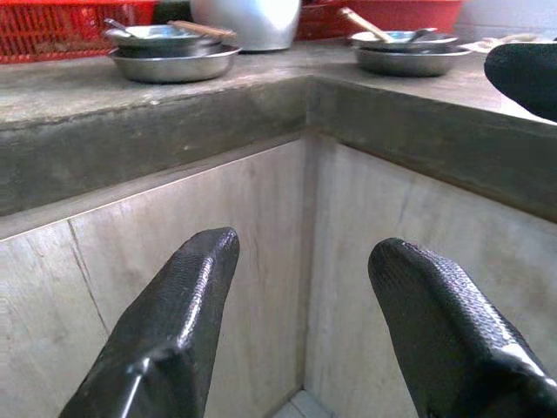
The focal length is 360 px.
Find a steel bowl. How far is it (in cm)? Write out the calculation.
Location: (433, 63)
Edges: (358, 62), (456, 61)
Size in the image = √((456 − 358)² + (62 − 61)²) = 98 px
Actual size ≈ 13.0 cm
Depth = focal length × actual size ÷ size in the image = 360 × 13.0 ÷ 98 = 47.8 cm
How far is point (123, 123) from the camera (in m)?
0.348
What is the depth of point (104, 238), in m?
0.387
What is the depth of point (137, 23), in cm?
64.5
